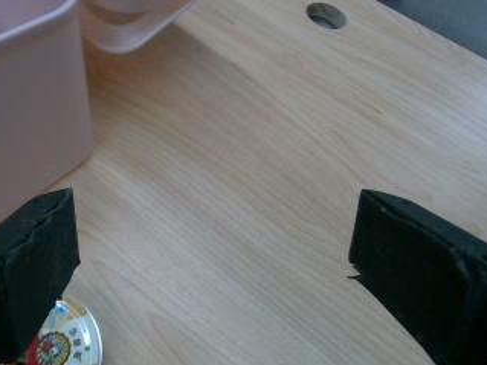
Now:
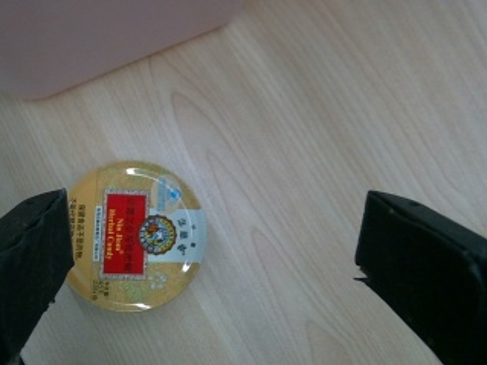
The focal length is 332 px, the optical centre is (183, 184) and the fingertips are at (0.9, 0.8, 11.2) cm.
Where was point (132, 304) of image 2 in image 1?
out of view
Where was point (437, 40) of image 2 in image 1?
[254, 120]
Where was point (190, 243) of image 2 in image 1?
[84, 348]
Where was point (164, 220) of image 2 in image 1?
[56, 335]
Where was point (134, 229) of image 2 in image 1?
[30, 352]
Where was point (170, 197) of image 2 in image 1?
[58, 313]
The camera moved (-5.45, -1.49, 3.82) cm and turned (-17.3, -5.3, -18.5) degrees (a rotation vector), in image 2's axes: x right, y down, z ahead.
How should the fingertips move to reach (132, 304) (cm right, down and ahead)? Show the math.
Match in image 1: out of view, so can't triangulate
Depth ≈ 14.8 cm
Right of the camera = (x - centre x) * depth / focal length = (132 - 183) * 14.8 / 332 = -2.3 cm
Down from the camera = (y - centre y) * depth / focal length = (304 - 184) * 14.8 / 332 = 5.3 cm
From the fingertips = (right, down, depth) - fingertips = (-2.3, 5.3, 14.8) - (0.9, 0.8, 11.2) = (-3.2, 4.5, 3.6) cm
Is that point where the fingertips would close? no
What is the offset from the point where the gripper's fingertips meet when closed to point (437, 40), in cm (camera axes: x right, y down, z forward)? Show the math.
Match in image 1: (254, 120)
Lens distortion: small
Without the rotation = (254, 120) rotated by (17.3, 5.3, 18.5) degrees = (332, 40)
Shift in x = 332 - 437 = -105 px
Pixels from centre = 332 - 183 = 149 px
Depth = (focal length * move right - pixels from centre * move ahead) / shift = (332 * (-5.45) - 149 * 3.82) / (-105) = (-1809.4 - 569.18) / (-105) = -2378.58 / (-105) = 22.7 cm
Right of the camera = (x - centre x) * depth / focal length = (437 - 183) * 22.7 / 332 = 17.4 cm
Down from the camera = (y - centre y) * depth / focal length = (40 - 184) * 22.7 / 332 = -9.8 cm
From the fingertips = (right, down, depth) - fingertips = (17.4, -9.8, 22.7) - (0.9, 0.8, 11.2) = (16.5, -10.6, 11.5) cm
Is that point where the fingertips would close? no
